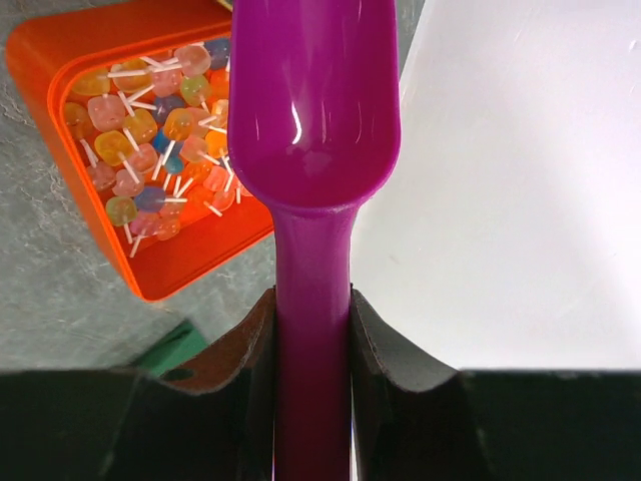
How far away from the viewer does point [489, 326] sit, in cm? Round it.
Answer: 56 cm
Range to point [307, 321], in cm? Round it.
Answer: 11 cm
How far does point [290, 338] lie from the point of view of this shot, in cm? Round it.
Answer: 11 cm
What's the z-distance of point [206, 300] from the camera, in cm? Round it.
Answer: 46 cm
